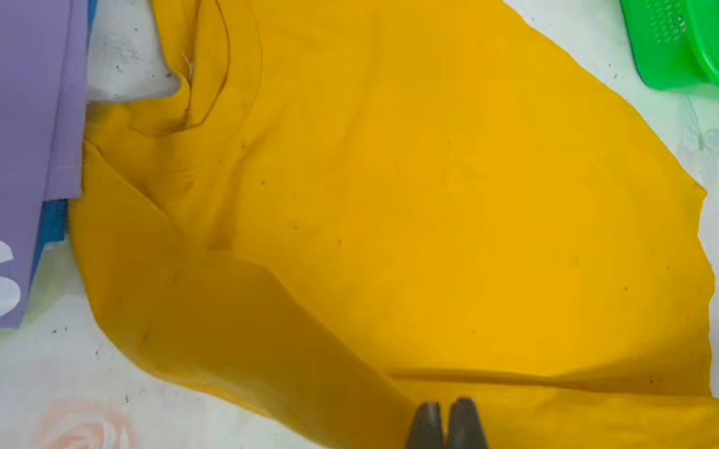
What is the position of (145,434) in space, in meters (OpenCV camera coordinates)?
(-0.104, 0.097, 0.292)

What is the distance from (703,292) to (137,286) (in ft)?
1.901

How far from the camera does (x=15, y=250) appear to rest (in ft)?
0.822

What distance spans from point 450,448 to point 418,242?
29.4 centimetres

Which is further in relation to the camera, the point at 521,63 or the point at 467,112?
the point at 521,63

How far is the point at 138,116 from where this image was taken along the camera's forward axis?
0.975 ft

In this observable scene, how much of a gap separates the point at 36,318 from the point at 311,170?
158 mm

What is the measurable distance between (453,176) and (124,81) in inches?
9.23

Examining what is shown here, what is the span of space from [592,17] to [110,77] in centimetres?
49.8

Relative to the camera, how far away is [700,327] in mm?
523

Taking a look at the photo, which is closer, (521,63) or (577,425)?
(577,425)

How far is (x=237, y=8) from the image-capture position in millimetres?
333

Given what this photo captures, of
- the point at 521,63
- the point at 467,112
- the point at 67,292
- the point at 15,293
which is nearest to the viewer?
the point at 15,293

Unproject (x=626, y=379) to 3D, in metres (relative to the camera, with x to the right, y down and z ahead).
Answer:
(0.255, 0.138, 0.453)

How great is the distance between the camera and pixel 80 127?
0.264 meters

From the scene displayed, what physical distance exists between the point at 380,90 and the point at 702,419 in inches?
14.21

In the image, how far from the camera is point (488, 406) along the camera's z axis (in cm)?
37.2

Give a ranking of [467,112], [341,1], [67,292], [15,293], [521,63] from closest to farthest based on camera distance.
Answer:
[15,293] < [67,292] < [341,1] < [467,112] < [521,63]

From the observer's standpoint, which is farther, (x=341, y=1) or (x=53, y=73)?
(x=341, y=1)

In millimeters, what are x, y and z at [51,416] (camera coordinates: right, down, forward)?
(-140, 81, 277)

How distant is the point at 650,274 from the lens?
49.8 centimetres

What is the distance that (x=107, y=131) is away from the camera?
0.285 m

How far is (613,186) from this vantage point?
0.492 metres
